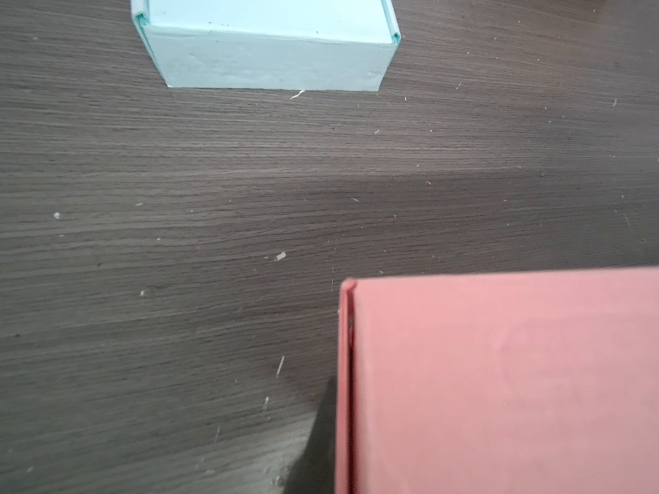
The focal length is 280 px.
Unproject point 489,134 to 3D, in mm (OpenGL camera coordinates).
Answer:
(139, 92, -231)

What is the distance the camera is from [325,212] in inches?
7.36

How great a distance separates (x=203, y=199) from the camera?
17.5 cm

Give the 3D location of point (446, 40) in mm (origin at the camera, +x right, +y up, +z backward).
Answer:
(109, 180, -248)

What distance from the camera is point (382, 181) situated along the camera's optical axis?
20.1 centimetres

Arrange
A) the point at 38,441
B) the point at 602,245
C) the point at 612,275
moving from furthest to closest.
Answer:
the point at 602,245 → the point at 38,441 → the point at 612,275

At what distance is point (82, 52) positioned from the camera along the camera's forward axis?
0.593 ft

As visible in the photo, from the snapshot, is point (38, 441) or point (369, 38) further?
point (369, 38)

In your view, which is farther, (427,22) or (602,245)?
(427,22)

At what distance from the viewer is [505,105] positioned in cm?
24.3

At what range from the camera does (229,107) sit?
0.627 feet

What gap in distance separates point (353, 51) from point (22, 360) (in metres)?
0.233

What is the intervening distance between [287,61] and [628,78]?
0.402 meters

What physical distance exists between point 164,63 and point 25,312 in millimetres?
140

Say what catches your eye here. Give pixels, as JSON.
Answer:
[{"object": "pink wall", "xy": [549, 387]}]

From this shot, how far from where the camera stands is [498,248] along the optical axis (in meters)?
0.206

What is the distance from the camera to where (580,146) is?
25.2cm

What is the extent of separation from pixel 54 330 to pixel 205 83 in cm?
15.2
